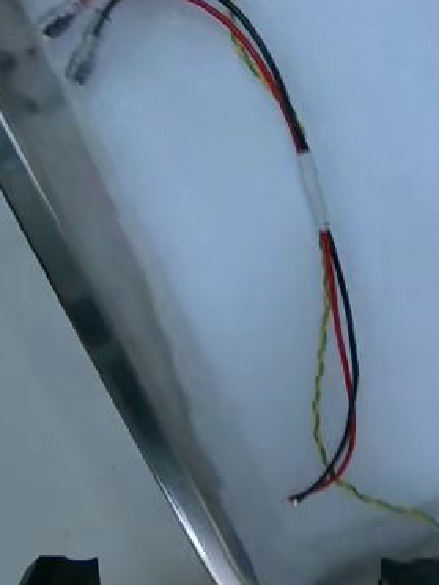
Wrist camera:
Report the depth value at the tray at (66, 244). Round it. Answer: 18 centimetres
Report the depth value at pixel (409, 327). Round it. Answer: 19 centimetres
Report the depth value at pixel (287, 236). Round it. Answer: 19 centimetres
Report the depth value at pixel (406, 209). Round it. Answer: 18 centimetres
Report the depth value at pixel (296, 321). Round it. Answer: 20 centimetres
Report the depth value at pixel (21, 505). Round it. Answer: 26 centimetres
